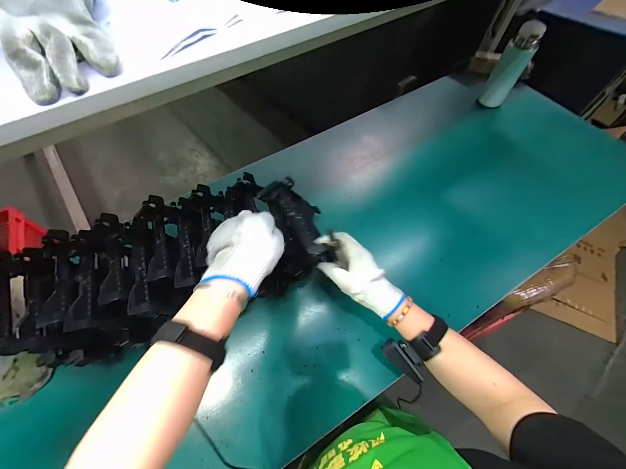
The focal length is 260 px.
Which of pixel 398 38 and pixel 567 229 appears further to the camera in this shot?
pixel 398 38

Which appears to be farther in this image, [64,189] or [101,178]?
[101,178]

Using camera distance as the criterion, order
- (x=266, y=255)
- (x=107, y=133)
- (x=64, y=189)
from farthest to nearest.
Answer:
(x=107, y=133) > (x=64, y=189) > (x=266, y=255)

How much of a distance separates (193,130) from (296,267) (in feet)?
6.178

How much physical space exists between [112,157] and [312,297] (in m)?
2.012

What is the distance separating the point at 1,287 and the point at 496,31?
125.8 centimetres

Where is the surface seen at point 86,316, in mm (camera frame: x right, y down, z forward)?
(-334, 121, 390)

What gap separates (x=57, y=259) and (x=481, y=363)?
690 mm

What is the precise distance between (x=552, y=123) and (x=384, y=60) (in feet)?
1.791

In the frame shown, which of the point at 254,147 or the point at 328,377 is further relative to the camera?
the point at 254,147

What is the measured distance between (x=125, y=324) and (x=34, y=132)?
300 millimetres

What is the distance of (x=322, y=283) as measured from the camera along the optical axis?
1.826 feet

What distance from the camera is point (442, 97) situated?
2.497 ft

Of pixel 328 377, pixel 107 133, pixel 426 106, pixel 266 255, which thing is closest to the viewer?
pixel 266 255

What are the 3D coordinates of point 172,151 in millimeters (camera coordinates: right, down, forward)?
(-1010, -597, 1895)

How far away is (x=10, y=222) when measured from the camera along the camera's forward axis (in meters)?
1.063

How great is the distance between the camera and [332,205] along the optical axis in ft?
2.557

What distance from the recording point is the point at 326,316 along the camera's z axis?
20.59 inches

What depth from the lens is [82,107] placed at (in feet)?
0.784

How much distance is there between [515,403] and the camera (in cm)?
34.1

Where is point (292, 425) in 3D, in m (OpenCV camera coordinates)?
(-0.034, 0.325, 0.448)

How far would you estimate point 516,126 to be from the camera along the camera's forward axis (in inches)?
27.09

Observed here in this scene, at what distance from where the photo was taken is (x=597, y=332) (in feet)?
4.758
